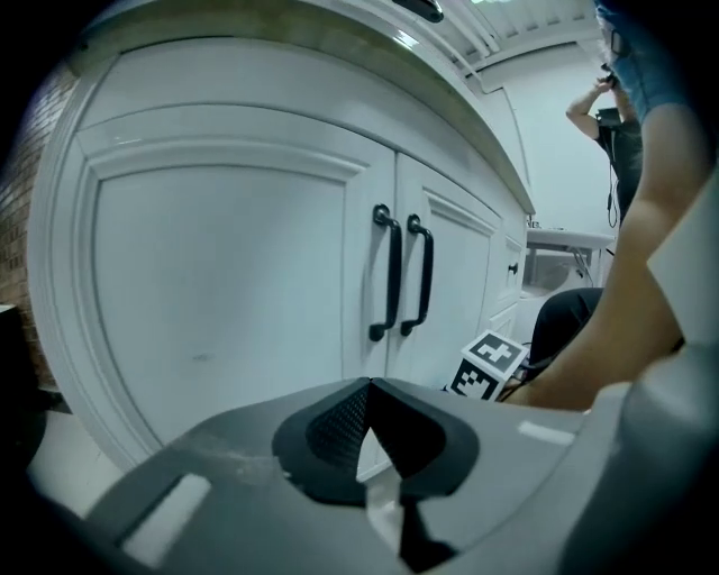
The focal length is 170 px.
Query: Which one is more in the foreground, the surface at x=335, y=281 or the surface at x=427, y=161?
Result: the surface at x=335, y=281
Query: Which has more distance from the camera: the surface at x=257, y=359 or the surface at x=416, y=347?
Result: the surface at x=416, y=347
Query: Is the surface at x=293, y=322 or the surface at x=490, y=268 the nearer one?
Result: the surface at x=293, y=322
Query: How much distance separates the camera from the surface at x=369, y=386?
Result: 0.097 metres
